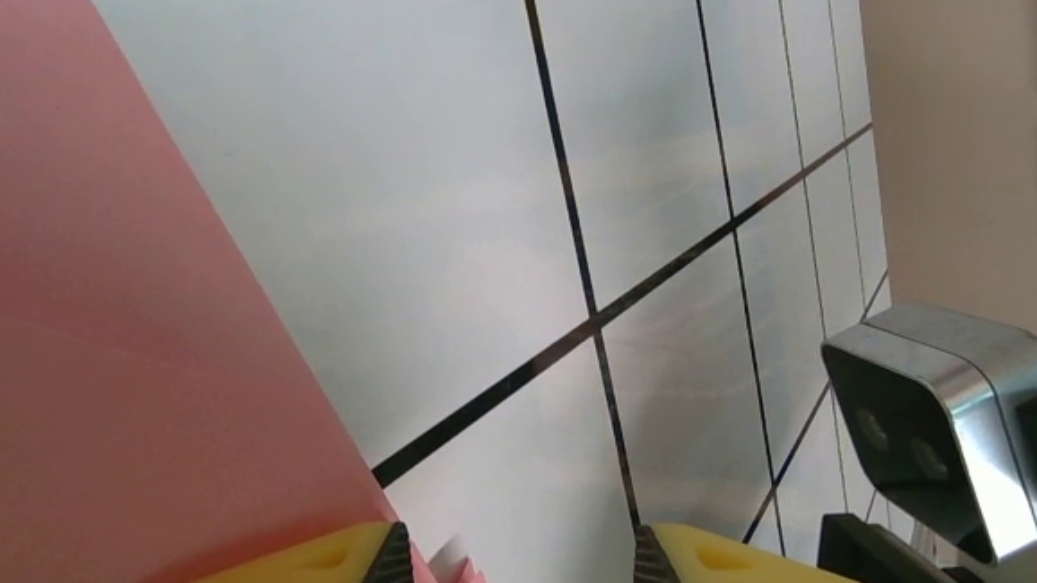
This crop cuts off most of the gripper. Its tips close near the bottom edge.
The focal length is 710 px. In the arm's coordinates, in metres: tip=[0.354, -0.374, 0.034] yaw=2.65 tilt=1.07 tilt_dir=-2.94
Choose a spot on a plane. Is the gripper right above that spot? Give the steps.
Plane: at (103, 365)
Going straight down, the gripper lands at: (386, 532)
Gap right in the image ~ -0.044 m
Gap up in the image ~ 0.024 m
Image right, in the arm's axes = (cos(yaw), sin(yaw)) = (cos(2.65), sin(2.65)) = (-0.882, 0.472)
Image up, in the arm's axes = (-sin(yaw), cos(yaw)) = (-0.472, -0.882)
Move = gap right * image right + gap up * image up = -0.044 * (-0.882, 0.472) + 0.024 * (-0.472, -0.882) = (0.027, -0.042) m
New position = tip + move = (0.354, -0.374) + (0.027, -0.042) = (0.381, -0.416) m
Length of the move = sqrt(0.027**2 + (-0.042)**2) = 0.050 m
Lined up (within 0.02 m)? 0.050 >= 0.02, so no
